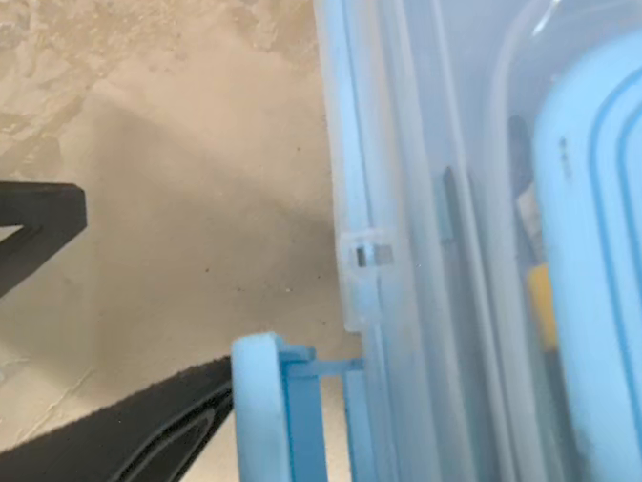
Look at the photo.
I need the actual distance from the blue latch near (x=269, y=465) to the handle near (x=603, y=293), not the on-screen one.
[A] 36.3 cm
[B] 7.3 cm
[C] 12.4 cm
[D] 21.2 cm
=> [B]
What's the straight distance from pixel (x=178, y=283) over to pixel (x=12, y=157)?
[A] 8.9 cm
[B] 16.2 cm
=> [A]
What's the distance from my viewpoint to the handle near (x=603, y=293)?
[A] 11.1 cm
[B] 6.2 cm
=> [A]
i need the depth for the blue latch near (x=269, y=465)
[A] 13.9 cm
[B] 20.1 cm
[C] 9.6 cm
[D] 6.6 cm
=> [A]
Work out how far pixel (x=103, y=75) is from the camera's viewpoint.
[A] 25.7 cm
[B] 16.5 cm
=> [A]
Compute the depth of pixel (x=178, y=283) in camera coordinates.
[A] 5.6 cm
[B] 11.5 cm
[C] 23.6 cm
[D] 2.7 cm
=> [C]
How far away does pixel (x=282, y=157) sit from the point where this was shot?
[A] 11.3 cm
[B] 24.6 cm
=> [B]
